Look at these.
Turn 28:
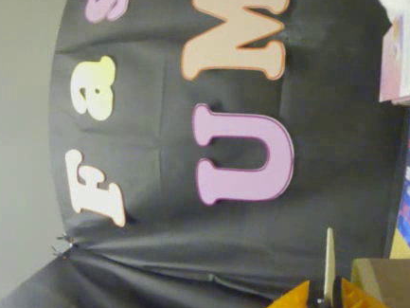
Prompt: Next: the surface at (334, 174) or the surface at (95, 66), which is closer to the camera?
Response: the surface at (334, 174)

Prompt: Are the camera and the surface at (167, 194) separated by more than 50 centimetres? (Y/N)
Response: Y

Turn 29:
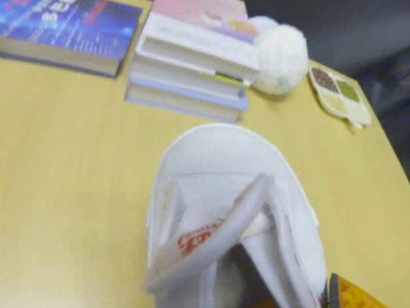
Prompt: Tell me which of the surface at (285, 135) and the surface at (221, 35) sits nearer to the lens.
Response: the surface at (221, 35)

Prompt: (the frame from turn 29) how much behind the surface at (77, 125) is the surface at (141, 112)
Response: ~5.4 centimetres

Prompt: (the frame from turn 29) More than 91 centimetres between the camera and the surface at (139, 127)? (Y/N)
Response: N

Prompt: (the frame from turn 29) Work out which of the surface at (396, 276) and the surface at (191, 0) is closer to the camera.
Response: the surface at (396, 276)

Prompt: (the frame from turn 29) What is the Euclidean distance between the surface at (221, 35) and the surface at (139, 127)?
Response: ~17.5 centimetres

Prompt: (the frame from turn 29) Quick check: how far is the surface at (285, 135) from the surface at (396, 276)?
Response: ~30.2 centimetres

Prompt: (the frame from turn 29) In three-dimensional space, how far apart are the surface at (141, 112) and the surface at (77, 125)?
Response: ~8.8 centimetres

